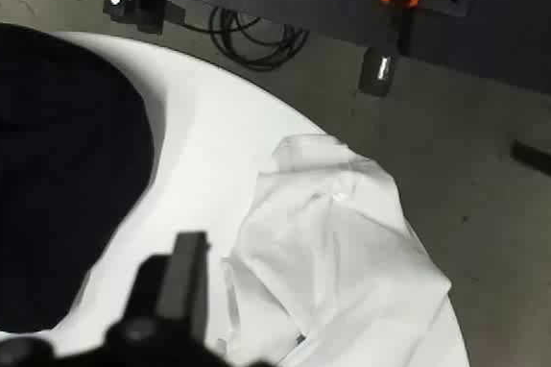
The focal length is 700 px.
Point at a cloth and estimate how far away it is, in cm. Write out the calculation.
Pixel: (338, 286)
Endpoints: (240, 230), (434, 320)
Span in the image = sqrt((434 - 240)^2 + (320 - 230)^2) = 214 px
Actual span ≈ 20.0 cm
Distance from the camera = focal length * actual span / span in the image = 700 * 20.0 / 214 = 65.4 cm
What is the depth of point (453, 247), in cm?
144.4
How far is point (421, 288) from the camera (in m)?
0.637
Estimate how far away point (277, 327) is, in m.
0.631
